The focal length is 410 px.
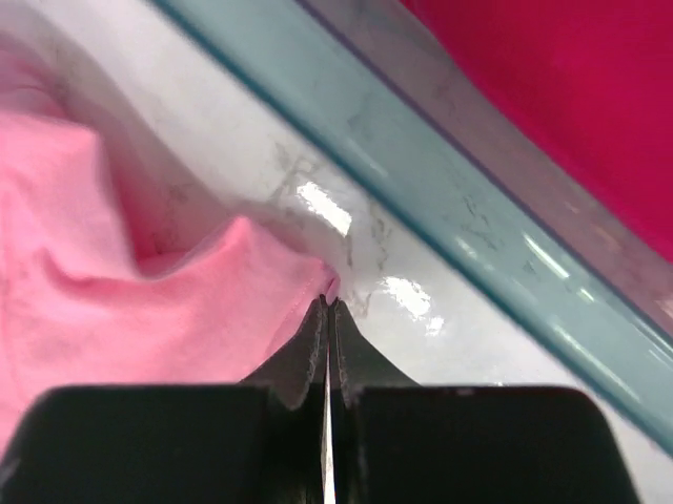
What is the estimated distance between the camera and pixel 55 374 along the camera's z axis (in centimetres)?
20.1

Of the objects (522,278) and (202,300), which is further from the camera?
(202,300)

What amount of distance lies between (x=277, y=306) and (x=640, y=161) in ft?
0.43

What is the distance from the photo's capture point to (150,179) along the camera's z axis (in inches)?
6.40

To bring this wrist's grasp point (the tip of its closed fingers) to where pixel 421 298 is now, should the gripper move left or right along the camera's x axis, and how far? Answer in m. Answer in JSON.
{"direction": "right", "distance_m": 0.035}

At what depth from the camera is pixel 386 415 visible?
0.03 meters

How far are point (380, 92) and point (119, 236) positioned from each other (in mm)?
112

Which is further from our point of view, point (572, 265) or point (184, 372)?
point (184, 372)

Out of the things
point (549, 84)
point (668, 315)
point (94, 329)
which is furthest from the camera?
point (94, 329)

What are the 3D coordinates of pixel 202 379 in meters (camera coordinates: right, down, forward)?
(-0.059, 0.057, 0.184)

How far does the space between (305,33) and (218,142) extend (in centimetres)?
4.9

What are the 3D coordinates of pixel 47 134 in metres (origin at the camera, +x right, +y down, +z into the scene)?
(-0.106, -0.044, 0.150)

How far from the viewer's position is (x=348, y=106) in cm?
13.4

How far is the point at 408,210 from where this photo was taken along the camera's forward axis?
144mm

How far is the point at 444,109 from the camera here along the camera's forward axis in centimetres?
12.8

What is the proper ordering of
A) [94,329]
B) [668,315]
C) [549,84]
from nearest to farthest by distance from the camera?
[549,84] → [668,315] → [94,329]

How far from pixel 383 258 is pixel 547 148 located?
6.5cm

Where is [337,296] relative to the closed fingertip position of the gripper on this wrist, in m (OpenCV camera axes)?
(0.003, -0.003, 0.016)

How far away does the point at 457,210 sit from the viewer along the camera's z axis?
0.461 ft

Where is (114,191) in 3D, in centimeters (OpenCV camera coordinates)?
(-9.0, -2.5, 16.7)

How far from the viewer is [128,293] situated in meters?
0.17

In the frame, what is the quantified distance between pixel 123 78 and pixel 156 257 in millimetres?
71

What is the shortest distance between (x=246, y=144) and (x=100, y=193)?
61 millimetres

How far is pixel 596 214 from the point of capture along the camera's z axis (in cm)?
13.1

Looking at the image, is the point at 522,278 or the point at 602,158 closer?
the point at 602,158

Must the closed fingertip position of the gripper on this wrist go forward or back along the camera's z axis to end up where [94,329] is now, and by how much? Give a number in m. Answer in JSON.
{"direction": "forward", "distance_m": 0.035}

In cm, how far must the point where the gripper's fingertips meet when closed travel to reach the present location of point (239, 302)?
4.0
